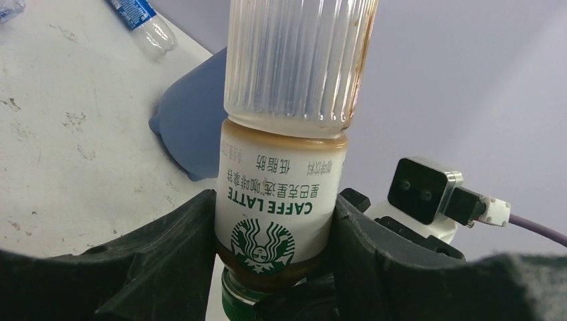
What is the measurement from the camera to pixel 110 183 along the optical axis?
0.40 meters

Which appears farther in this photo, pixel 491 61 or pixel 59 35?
pixel 491 61

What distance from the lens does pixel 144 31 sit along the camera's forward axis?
550 mm

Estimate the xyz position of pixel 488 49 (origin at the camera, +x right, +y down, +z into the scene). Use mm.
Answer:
(518, -286, 717)

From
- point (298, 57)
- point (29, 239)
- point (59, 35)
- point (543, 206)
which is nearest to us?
point (298, 57)

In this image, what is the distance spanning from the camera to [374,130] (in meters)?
0.80

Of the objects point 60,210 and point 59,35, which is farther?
point 59,35

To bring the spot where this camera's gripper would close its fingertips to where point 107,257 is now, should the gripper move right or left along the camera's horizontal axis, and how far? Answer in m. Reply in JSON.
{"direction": "left", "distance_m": 0.034}

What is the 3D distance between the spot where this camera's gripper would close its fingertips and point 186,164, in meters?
0.40

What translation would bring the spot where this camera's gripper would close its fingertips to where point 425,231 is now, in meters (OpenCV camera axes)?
(0.109, 0.032, 0.059)

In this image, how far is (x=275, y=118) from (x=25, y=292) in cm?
7.6

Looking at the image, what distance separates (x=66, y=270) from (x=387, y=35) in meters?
0.92

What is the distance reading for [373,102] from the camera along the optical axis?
807mm

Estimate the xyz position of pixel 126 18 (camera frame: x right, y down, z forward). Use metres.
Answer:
(-0.288, -0.269, 0.529)

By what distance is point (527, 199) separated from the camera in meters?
0.68

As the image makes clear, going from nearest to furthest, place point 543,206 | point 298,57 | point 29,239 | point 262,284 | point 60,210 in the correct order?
point 298,57 → point 262,284 → point 29,239 → point 60,210 → point 543,206

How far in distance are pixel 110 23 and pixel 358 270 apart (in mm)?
611

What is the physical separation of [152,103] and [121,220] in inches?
9.52

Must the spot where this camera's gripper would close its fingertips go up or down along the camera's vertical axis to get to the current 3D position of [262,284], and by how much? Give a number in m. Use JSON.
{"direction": "down", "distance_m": 0.031}

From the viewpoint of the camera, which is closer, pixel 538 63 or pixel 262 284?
pixel 262 284

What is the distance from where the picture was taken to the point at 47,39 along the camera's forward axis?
0.39 metres

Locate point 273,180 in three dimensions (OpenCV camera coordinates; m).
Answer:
(-0.003, 0.006, 0.102)

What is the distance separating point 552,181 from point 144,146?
0.89m

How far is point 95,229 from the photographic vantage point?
0.36 metres

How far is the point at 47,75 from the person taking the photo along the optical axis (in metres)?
0.37

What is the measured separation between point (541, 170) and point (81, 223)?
91.6 centimetres

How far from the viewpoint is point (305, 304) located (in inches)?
4.62
